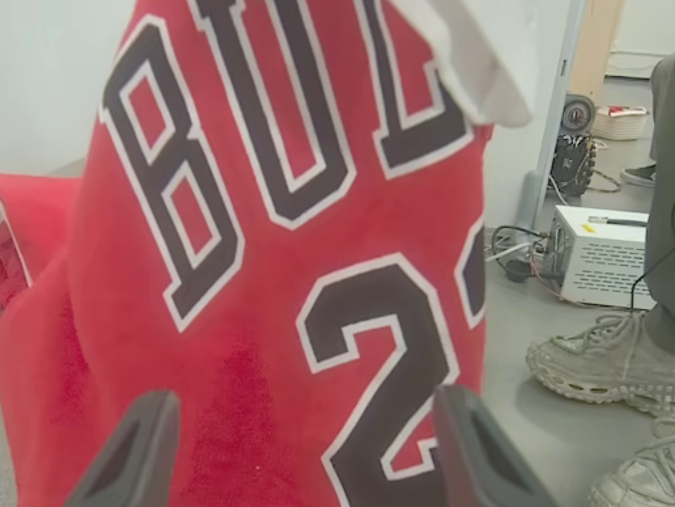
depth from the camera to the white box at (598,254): 124.8cm.
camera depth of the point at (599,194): 186.9cm.
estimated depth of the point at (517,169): 143.2cm.
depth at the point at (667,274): 86.0cm.
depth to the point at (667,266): 85.2cm.
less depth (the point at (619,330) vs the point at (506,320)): The point at (619,330).
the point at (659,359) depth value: 93.3cm.
